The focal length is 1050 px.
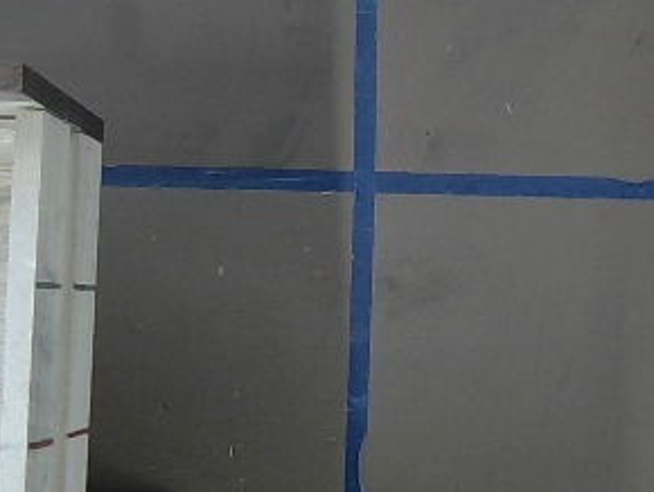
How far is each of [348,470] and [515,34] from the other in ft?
0.713

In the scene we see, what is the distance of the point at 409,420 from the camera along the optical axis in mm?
491

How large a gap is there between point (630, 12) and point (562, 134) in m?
0.062

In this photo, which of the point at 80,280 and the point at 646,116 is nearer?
the point at 80,280

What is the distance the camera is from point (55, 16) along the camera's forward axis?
49.6 centimetres

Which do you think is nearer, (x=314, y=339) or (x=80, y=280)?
(x=80, y=280)

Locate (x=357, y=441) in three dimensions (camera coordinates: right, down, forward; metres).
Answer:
(0.014, 0.093, 0.494)

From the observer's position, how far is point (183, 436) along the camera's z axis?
19.77 inches

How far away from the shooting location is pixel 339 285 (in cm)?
49.1

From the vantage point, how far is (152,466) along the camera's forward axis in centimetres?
50.4

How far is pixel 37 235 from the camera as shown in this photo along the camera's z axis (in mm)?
342

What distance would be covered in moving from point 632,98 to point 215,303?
215mm

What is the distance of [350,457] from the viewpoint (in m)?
0.495

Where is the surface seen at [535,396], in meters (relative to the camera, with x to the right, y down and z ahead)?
(0.098, 0.071, 0.485)

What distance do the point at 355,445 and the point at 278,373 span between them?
0.050m

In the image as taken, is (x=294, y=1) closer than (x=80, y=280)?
No

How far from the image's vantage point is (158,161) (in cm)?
49.6

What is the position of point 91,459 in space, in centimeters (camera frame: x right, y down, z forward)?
(-11.2, 10.2, 50.7)

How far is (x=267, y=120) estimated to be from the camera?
0.490m

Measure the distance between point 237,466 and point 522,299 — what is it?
0.514 feet

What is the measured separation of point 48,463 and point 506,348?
221 millimetres
